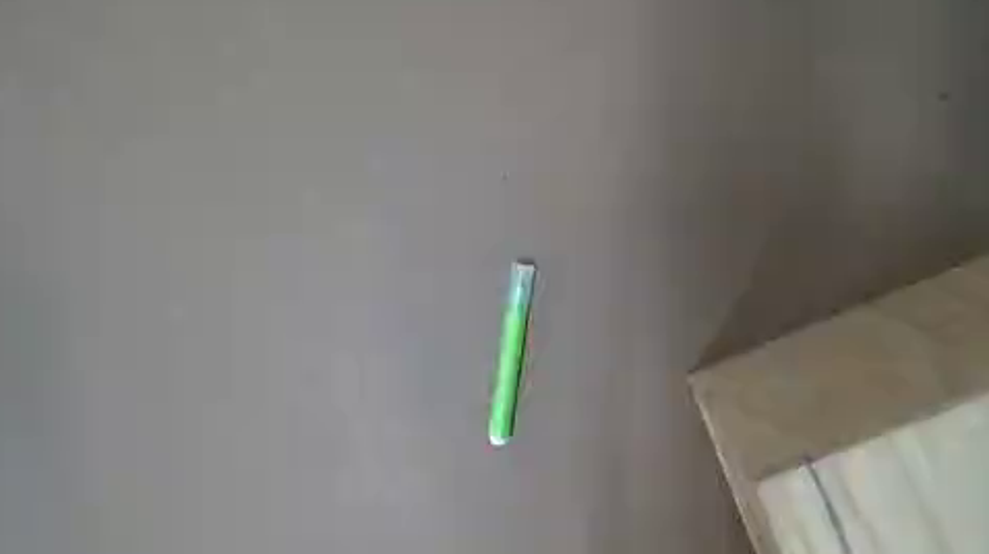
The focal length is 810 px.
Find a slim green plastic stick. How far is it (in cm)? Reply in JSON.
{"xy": [522, 273], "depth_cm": 56.5}
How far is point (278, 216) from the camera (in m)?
0.565
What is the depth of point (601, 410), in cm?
58.6
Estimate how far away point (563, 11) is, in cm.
53.1
